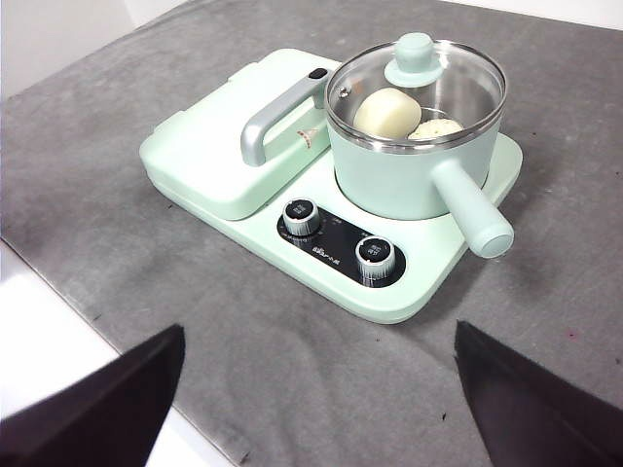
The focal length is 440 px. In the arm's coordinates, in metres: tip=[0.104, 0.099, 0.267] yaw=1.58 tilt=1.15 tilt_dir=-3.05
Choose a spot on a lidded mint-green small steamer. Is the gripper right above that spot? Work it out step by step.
Lidded mint-green small steamer: at (414, 157)
Going straight down, the gripper lands: below the image
Offset right in the image: about 0.055 m
Offset up in the image: about 0.222 m
Image right, in the arm's axes = (cos(yaw), sin(yaw)) = (cos(1.58), sin(1.58)) = (-0.009, 1.000)
Image up, in the arm's axes = (-sin(yaw), cos(yaw)) = (-1.000, -0.009)
Move = offset right * image right + offset up * image up = 0.055 * (-0.009, 1.000) + 0.222 * (-1.000, -0.009) = (-0.222, 0.053) m
New position = tip + move = (0.104, 0.099) + (-0.222, 0.053) = (-0.118, 0.152) m
Distance to move = sqrt((-0.222)^2 + 0.053^2) = 0.228 m
Lined up (within 0.02 m)? 0.228 >= 0.02, so no
